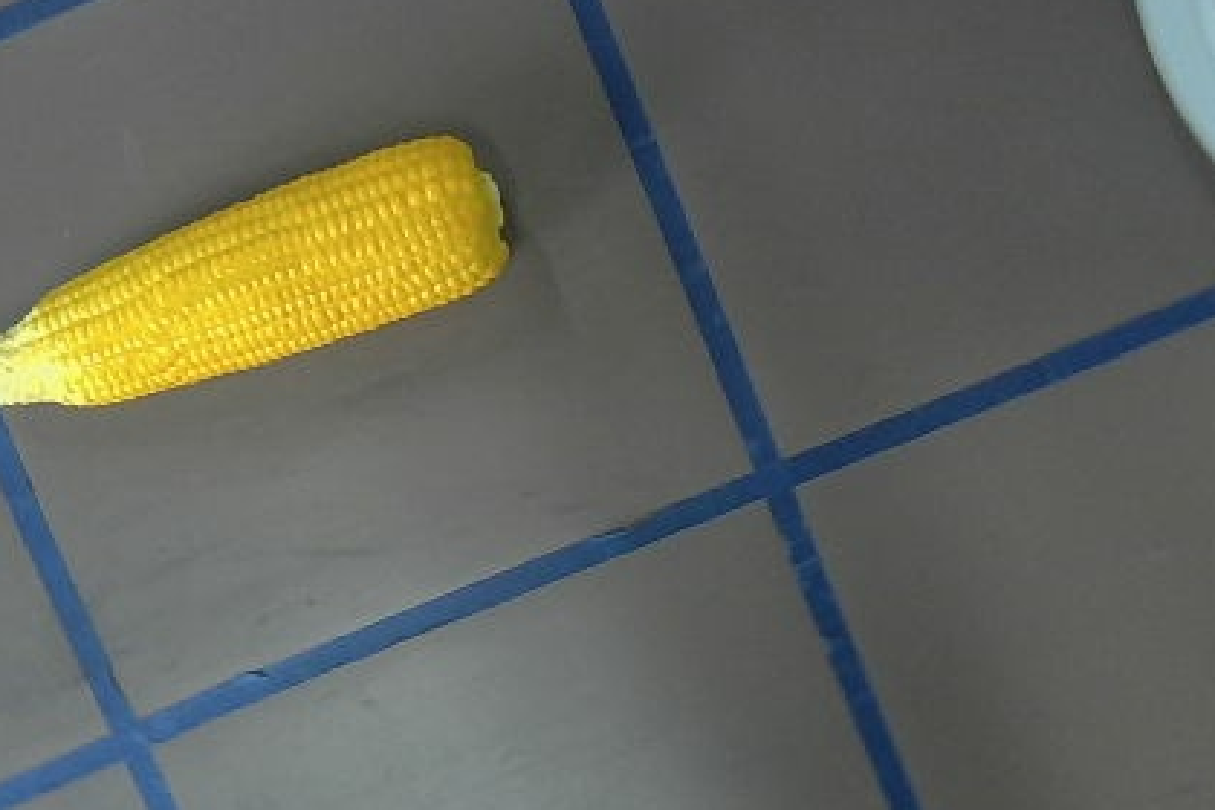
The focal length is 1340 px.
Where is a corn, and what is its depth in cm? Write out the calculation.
Position in the image: (250, 282)
Opposite edges: (205, 218), (258, 364)
Size in pixels = √((258 − 205)² + (364 − 218)²) = 155 px
Real size ≈ 4.8 cm
Distance = focal length × real size / size in pixels = 1340 × 4.8 / 155 = 41.5 cm
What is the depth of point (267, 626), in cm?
46.3
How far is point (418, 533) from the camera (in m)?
0.46
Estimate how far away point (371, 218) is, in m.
0.41
